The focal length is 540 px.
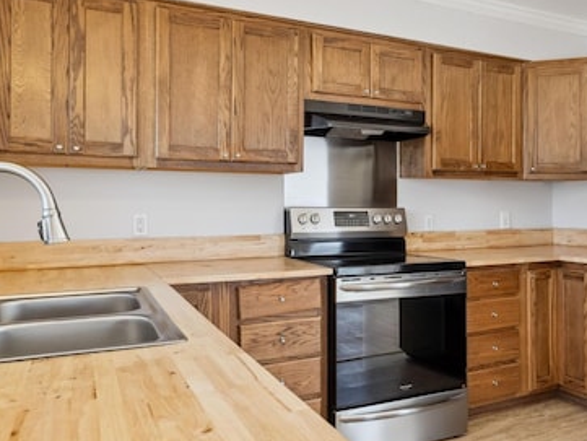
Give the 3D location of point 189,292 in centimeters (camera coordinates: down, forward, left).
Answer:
(30, 239, 43)

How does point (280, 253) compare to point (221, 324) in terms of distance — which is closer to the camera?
point (221, 324)

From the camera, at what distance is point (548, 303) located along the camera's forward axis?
3132mm

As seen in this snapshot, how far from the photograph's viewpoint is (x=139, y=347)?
4.03 feet

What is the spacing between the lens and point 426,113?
3205 mm

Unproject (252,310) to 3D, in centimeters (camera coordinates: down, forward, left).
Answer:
(40, 248, 17)

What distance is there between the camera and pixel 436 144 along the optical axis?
10.6ft

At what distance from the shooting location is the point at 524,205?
12.7 ft

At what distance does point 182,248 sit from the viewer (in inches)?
117

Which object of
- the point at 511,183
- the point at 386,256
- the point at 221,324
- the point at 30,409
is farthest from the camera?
the point at 511,183

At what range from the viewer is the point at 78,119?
2562mm

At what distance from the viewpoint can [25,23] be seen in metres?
2.48

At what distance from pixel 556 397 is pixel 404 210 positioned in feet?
4.94

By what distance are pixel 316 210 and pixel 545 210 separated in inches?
78.6

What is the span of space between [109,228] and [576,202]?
126 inches

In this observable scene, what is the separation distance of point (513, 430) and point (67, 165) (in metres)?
2.61

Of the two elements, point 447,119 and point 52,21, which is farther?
point 447,119

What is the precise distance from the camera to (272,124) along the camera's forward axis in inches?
113

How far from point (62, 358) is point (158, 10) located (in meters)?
1.98

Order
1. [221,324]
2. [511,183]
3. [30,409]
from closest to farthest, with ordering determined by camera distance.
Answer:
[30,409], [221,324], [511,183]

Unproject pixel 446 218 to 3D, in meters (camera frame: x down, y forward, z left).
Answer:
(-0.01, 3.61, -1.06)

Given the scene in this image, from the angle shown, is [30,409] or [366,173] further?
[366,173]

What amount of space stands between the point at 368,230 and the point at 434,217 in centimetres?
63
